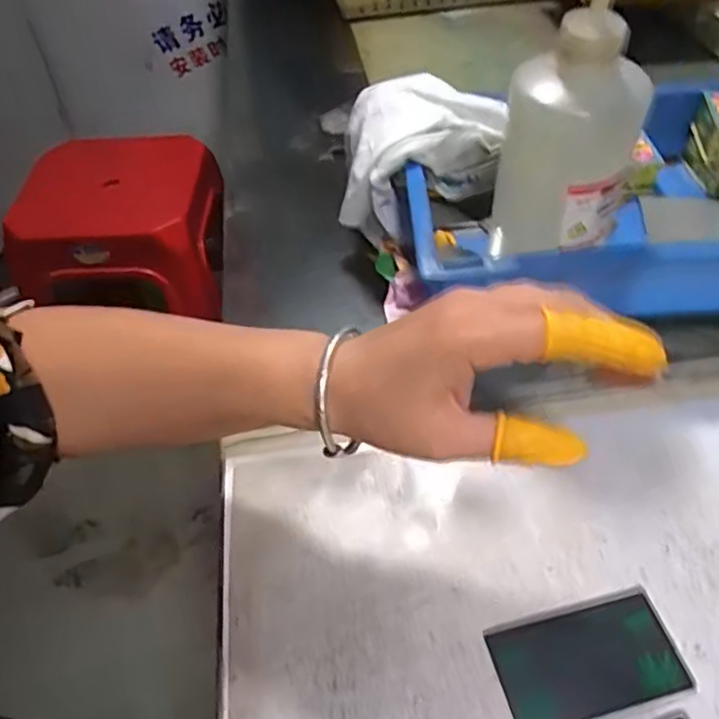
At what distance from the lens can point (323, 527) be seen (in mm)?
357

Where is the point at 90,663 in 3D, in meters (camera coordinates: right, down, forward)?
(-0.472, 0.534, 1.133)

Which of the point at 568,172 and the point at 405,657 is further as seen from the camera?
the point at 568,172

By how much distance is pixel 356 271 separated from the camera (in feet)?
1.715

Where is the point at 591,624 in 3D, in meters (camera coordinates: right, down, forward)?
(0.114, 0.131, 0.318)

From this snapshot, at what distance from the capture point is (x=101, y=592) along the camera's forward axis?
1.170 metres

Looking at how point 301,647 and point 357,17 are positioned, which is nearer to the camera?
point 301,647

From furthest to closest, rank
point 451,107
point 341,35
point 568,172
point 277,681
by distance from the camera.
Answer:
point 341,35 → point 451,107 → point 568,172 → point 277,681

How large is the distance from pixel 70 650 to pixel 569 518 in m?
1.088

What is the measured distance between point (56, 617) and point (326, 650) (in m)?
1.037

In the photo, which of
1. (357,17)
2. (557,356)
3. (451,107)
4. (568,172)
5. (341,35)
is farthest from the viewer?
(341,35)

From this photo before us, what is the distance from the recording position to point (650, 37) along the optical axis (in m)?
0.719

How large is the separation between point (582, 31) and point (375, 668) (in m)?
0.320

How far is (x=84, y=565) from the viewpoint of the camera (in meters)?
1.179

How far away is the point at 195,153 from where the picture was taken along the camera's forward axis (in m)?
1.199

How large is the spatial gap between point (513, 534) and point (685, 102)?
368 millimetres

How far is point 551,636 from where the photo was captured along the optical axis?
12.38 inches

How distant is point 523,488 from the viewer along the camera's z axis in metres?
0.365

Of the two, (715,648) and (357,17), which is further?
(357,17)

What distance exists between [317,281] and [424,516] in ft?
0.773

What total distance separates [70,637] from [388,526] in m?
1.027

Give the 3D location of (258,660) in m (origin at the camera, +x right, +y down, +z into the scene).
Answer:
(-0.049, 0.144, 0.309)

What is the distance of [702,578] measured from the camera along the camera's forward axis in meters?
0.330
